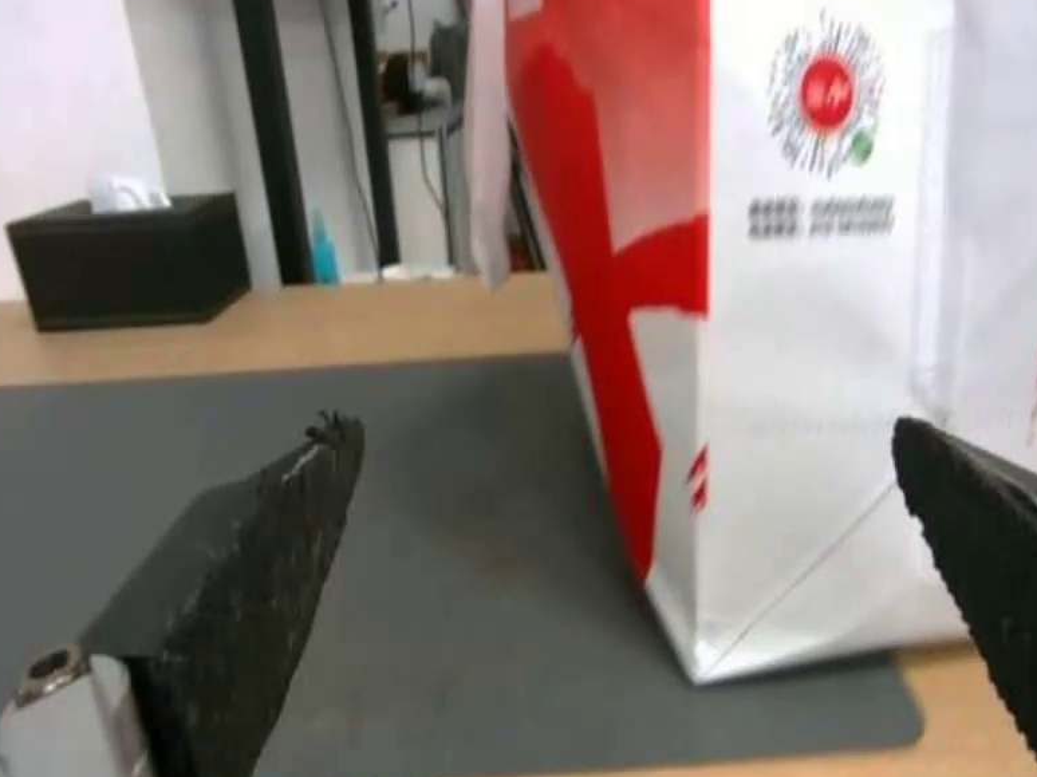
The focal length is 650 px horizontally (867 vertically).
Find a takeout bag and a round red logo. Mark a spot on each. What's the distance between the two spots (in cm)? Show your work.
Takeout bag: pixel (851, 193), depth ≈ 25.5 cm
Round red logo: pixel (830, 82), depth ≈ 24.7 cm
Offset across the image ≈ 3.2 cm
Depth offset = 25.5 − 24.7 = 0.8 cm
Total distance = √(offset across the image² + depth offset²) = √(3.2² + 0.8²) = 3.3 cm
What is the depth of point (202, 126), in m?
0.905
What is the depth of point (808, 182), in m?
0.254
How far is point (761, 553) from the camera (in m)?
0.292
